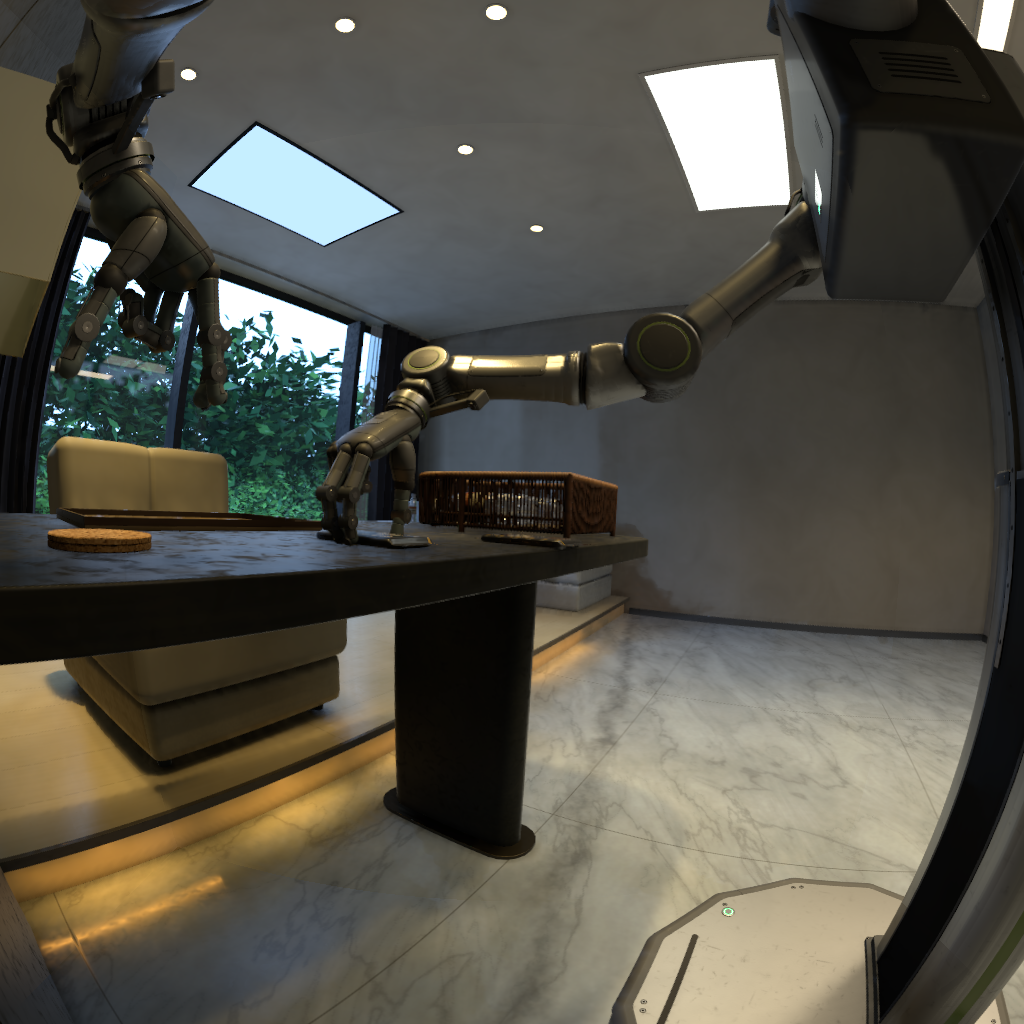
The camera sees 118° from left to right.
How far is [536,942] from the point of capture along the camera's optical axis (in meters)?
0.734

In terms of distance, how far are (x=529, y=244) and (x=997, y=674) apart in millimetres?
3698

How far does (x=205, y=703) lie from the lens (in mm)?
1051

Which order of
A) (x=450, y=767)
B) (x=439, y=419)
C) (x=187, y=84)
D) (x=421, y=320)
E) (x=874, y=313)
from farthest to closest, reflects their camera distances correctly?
(x=439, y=419)
(x=421, y=320)
(x=874, y=313)
(x=187, y=84)
(x=450, y=767)

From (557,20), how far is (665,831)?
2.881m

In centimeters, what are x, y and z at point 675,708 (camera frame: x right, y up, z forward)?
(75.3, -90.5, 207.4)

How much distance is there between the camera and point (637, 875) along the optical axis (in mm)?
950

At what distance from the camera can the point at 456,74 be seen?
163.2 cm

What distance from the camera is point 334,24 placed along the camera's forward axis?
124.1 centimetres

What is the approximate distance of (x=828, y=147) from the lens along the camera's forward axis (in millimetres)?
305

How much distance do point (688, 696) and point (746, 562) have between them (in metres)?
1.990

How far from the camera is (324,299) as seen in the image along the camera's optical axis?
431.5cm

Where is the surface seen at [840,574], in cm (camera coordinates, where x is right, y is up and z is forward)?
(267.7, -50.9, 340.2)

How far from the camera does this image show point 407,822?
1154 mm

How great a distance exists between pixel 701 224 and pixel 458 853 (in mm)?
3560

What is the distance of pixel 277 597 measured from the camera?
299 mm

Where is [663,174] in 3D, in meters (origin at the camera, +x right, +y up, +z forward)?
(0.872, 1.943, 2.300)

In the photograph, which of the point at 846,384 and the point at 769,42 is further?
the point at 846,384

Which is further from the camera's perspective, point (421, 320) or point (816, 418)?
point (421, 320)

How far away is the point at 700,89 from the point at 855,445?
2.989 metres

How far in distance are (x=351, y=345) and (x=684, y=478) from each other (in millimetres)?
3558

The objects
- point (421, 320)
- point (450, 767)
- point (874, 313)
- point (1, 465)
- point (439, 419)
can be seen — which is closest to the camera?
point (450, 767)

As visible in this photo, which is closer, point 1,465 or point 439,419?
point 1,465
